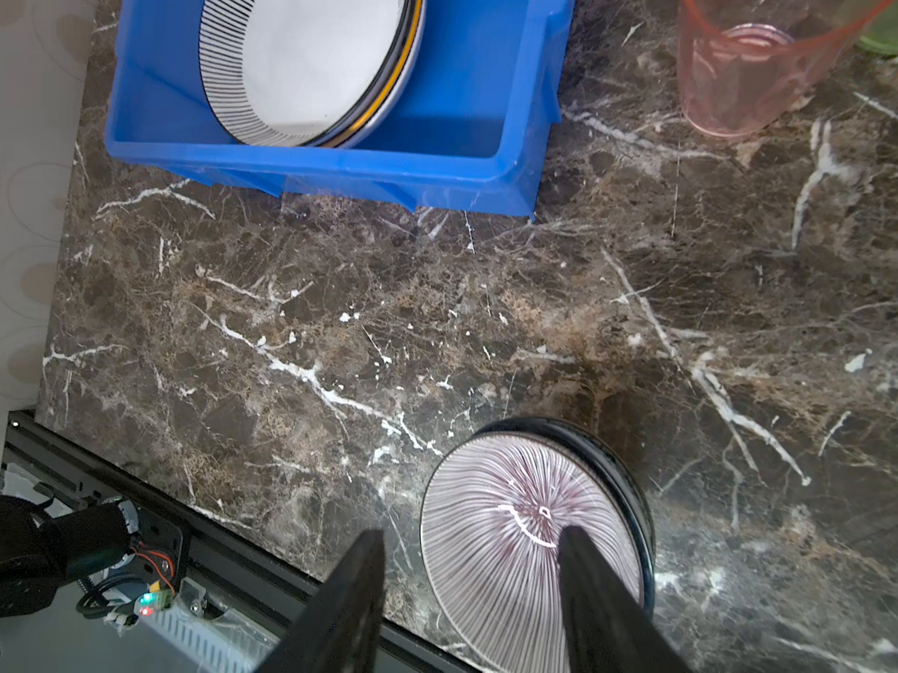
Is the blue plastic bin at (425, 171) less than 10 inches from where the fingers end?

yes

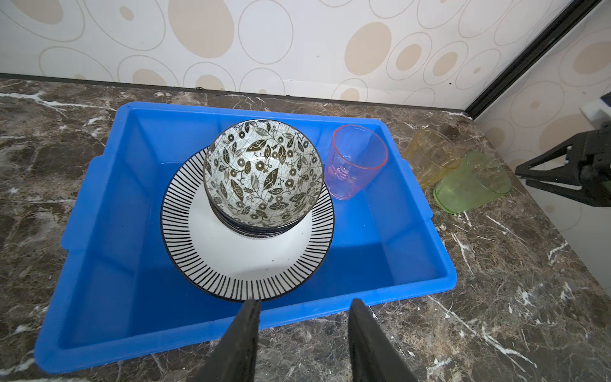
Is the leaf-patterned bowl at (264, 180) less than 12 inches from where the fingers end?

yes

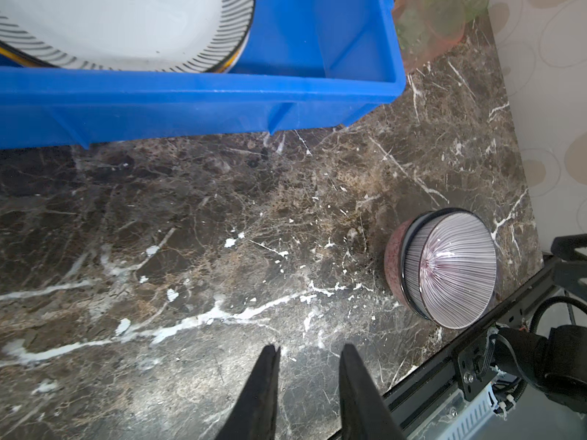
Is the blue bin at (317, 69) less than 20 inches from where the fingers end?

yes

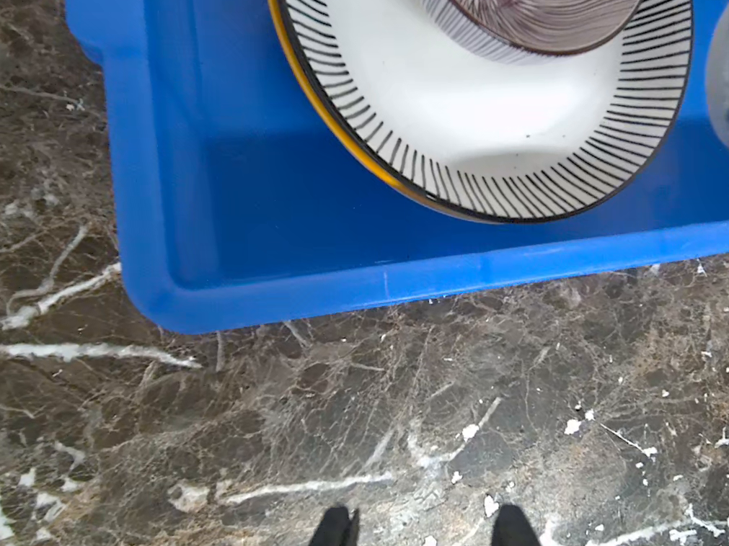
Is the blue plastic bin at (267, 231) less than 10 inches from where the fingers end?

yes

